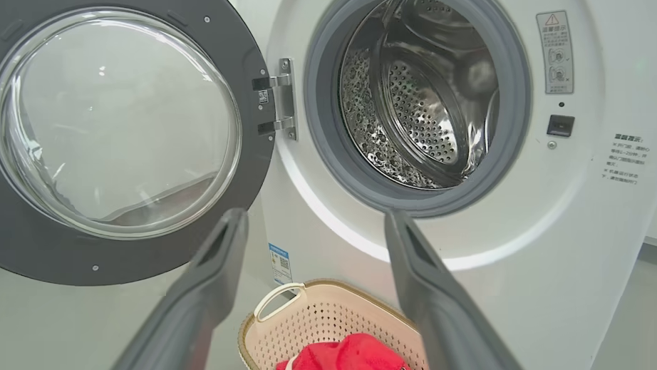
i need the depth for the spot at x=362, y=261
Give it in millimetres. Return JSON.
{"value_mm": 600}
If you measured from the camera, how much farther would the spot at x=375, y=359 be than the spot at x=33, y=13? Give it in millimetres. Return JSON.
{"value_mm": 163}
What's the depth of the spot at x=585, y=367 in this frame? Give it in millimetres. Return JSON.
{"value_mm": 423}
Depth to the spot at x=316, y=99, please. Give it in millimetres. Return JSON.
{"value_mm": 583}
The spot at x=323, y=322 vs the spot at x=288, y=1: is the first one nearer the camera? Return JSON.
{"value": false}
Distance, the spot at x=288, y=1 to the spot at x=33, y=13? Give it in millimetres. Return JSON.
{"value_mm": 322}
